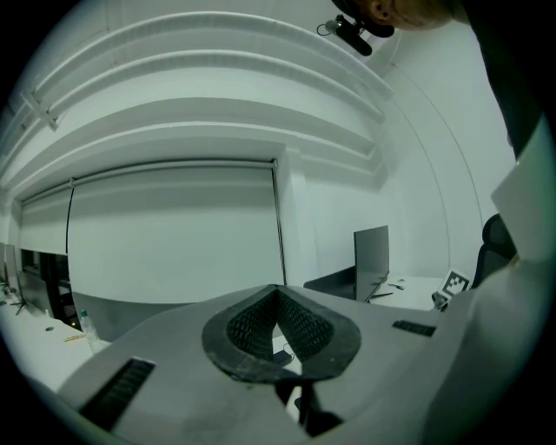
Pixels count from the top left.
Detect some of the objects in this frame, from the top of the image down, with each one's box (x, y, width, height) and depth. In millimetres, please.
black computer monitor: [354, 226, 35, 76], 567 mm
black office chair: [303, 266, 53, 34], 637 mm

